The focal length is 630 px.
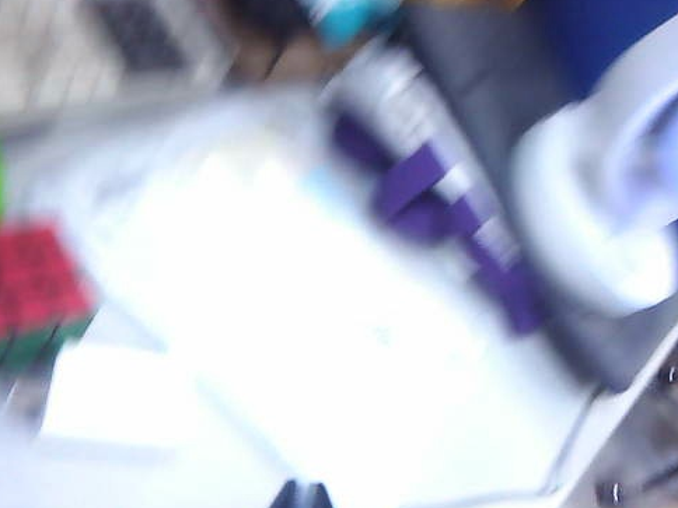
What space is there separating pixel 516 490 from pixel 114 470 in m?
0.296

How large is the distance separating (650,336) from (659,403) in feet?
5.182

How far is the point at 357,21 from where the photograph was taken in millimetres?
617

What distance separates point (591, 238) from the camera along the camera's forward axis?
536mm

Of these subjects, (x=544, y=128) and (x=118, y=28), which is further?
(x=544, y=128)

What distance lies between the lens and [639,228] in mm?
577

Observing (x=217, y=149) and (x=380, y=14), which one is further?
(x=380, y=14)

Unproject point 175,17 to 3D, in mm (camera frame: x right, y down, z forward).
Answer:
(-123, -179, 483)

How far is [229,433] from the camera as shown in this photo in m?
0.385

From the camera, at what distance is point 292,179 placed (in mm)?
511

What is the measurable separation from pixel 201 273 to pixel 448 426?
0.709ft

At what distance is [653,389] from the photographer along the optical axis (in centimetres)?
195.5

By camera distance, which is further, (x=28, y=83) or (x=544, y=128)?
(x=544, y=128)

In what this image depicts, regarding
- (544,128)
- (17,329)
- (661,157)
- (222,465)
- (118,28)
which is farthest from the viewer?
(544,128)

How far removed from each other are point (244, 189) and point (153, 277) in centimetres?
10.8

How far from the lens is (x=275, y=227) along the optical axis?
0.475 m

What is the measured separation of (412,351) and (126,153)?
25.2 centimetres

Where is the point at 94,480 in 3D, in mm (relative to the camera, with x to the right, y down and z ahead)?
(-125, 116, 335)

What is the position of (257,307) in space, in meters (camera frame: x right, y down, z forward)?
(-0.055, 0.036, 0.430)

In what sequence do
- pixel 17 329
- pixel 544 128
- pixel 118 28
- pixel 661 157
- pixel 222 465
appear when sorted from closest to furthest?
pixel 17 329
pixel 222 465
pixel 118 28
pixel 661 157
pixel 544 128

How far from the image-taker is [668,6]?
68.3 centimetres

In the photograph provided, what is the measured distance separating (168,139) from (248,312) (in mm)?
145

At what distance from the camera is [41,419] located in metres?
0.335
